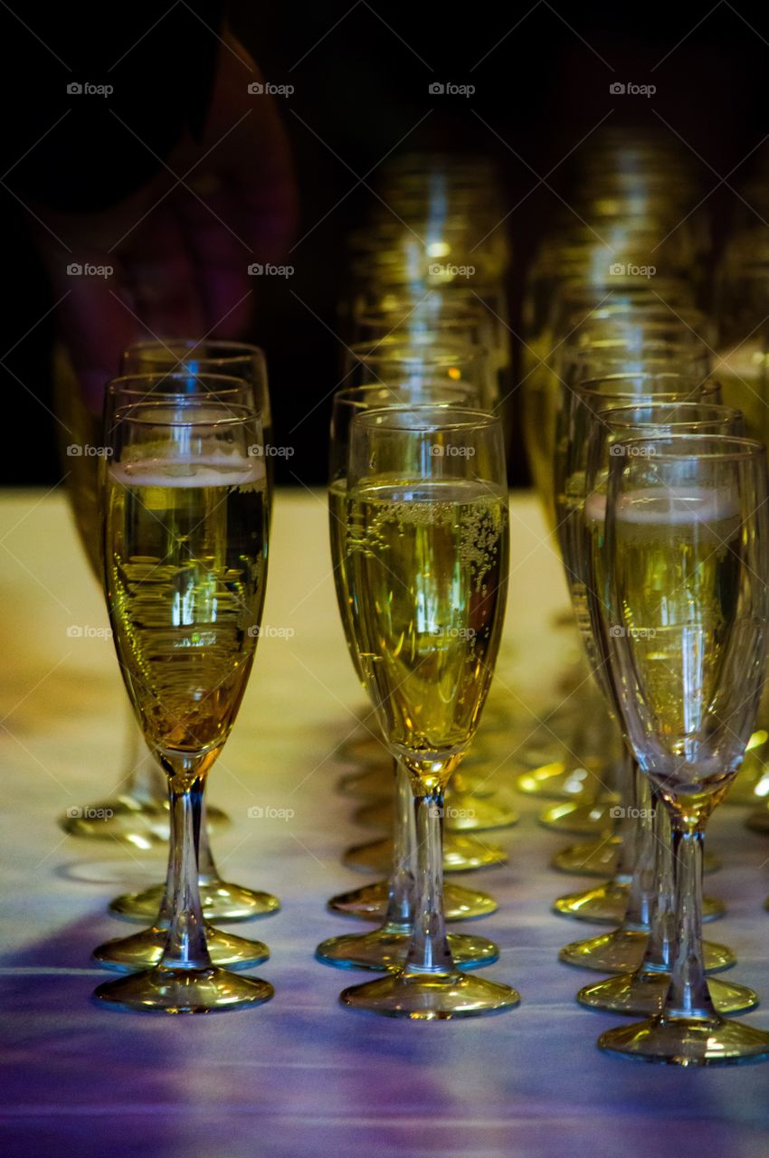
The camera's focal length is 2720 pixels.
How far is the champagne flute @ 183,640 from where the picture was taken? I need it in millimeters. 871 mm
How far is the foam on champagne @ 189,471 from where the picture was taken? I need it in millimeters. 868 mm
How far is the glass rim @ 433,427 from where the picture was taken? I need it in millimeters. 873 mm
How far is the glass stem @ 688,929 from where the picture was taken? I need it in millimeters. 829 mm
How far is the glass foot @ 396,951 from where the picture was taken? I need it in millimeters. 925 mm
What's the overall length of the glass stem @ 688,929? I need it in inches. 2.3 in
